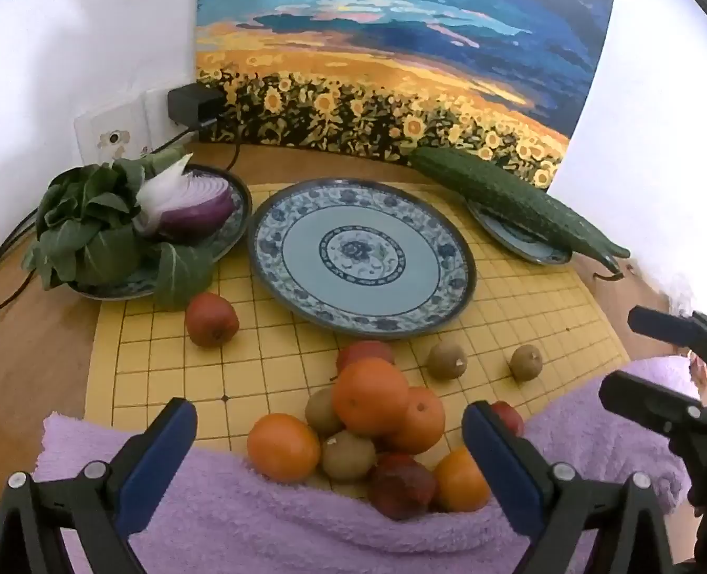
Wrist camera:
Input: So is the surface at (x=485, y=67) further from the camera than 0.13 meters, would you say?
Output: yep
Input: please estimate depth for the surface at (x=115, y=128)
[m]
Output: Its depth is about 0.255 meters.
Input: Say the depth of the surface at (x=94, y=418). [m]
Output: Looks like 0.128 meters.
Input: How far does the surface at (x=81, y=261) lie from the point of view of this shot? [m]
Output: Roughly 0.142 meters from the viewpoint.
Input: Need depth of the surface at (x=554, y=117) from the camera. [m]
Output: That's 0.315 meters.
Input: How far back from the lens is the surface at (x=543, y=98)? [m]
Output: Roughly 0.301 meters.
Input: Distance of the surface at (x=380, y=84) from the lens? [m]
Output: Close to 0.319 meters.
